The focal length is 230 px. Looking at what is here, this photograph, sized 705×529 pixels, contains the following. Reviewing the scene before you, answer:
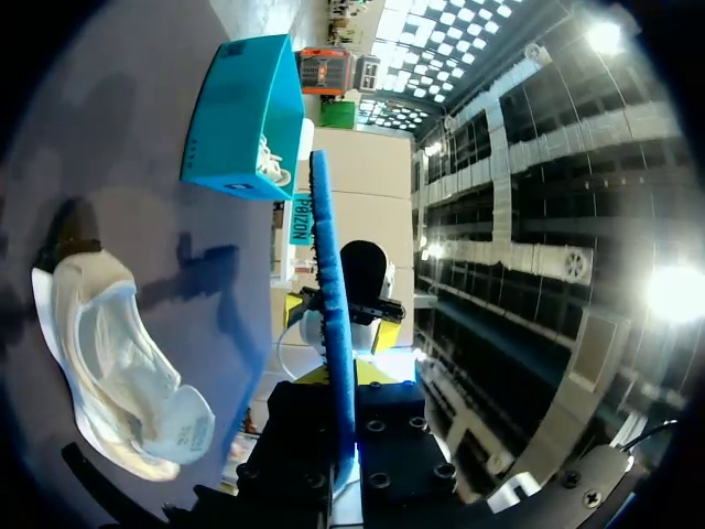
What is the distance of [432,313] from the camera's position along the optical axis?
764.4 cm

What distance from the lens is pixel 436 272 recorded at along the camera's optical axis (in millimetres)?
7696

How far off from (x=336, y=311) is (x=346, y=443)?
0.050 metres

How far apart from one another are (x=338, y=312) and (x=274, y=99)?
679mm

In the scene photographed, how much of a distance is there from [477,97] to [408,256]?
6793 millimetres

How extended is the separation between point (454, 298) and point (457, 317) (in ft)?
2.242

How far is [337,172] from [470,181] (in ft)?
17.636

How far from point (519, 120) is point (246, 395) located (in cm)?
698.6

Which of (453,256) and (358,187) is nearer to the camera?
(358,187)

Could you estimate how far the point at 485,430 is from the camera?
4.320m

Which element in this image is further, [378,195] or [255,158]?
[378,195]

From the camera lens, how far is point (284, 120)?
0.599m

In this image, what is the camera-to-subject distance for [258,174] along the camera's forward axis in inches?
12.15

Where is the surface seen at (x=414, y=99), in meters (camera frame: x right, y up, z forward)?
(2.349, 6.200, 6.575)

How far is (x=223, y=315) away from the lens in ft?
1.649

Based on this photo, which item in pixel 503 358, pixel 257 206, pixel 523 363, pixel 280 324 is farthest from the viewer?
pixel 503 358

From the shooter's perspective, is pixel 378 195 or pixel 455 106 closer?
pixel 378 195

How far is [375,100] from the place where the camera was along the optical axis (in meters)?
6.602

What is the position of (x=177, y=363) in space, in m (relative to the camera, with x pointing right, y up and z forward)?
(-0.294, -0.159, 0.294)

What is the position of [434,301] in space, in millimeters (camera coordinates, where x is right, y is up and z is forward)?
(2839, -1048, 7443)

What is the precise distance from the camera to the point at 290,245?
1.786 metres

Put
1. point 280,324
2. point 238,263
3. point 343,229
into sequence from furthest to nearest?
point 343,229, point 280,324, point 238,263

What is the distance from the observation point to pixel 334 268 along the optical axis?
0.073 m
